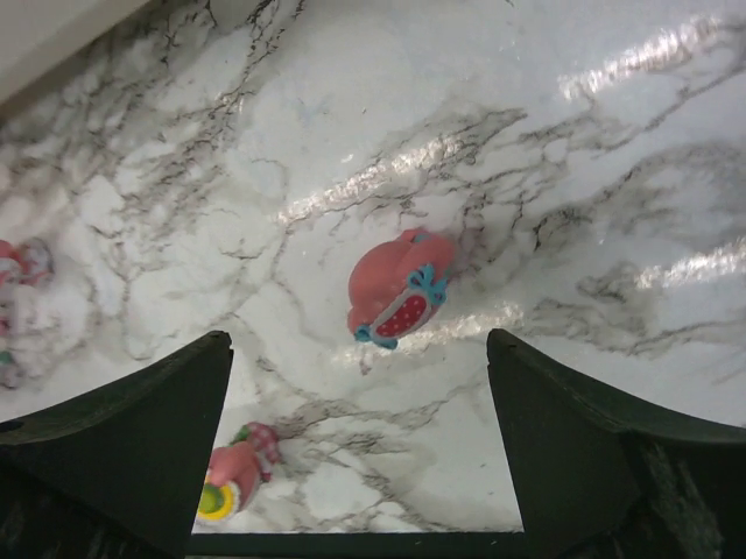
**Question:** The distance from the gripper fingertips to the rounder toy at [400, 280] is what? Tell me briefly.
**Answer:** Approximately 3.9 cm.

